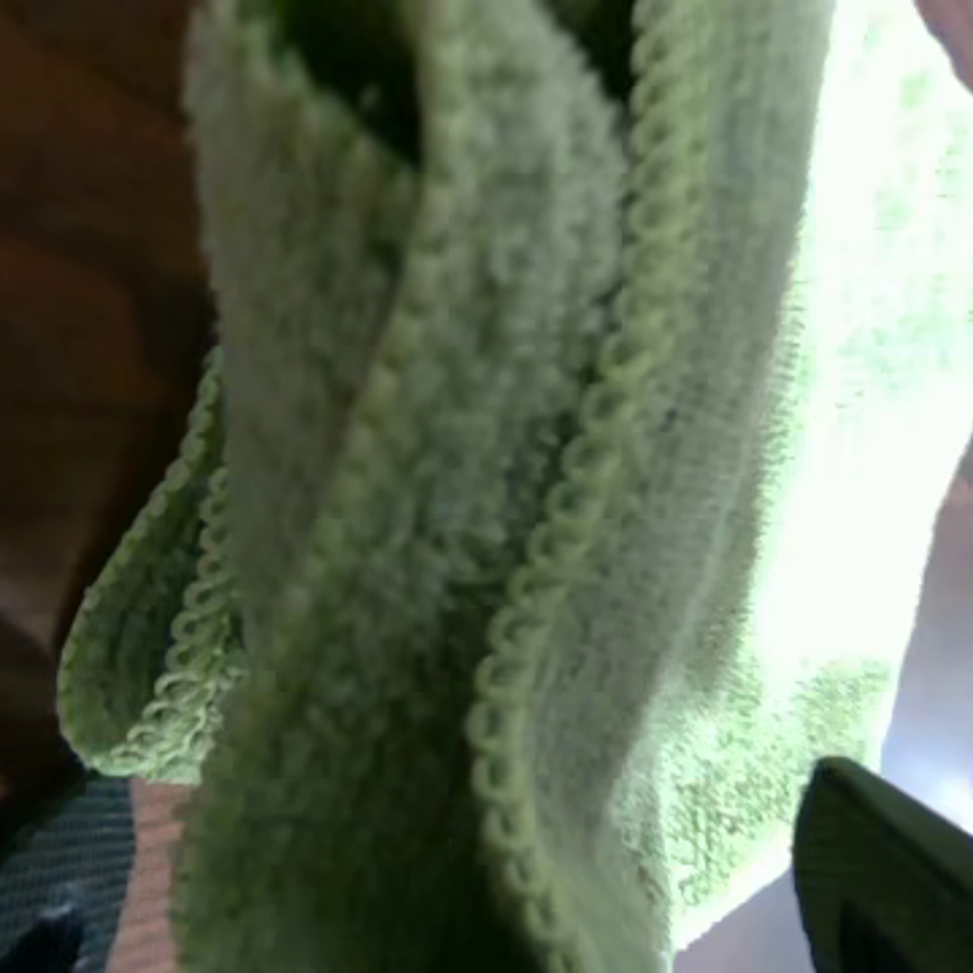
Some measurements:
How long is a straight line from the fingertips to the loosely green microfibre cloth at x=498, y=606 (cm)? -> The loosely green microfibre cloth at x=498, y=606 is 4.2 centimetres away.
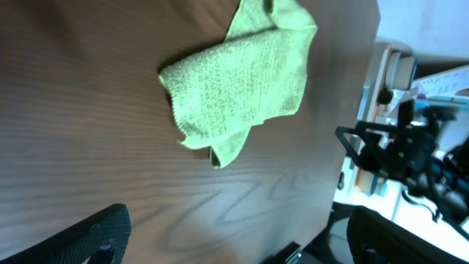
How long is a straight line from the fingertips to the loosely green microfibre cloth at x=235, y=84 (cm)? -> The loosely green microfibre cloth at x=235, y=84 is 19.5 centimetres away.
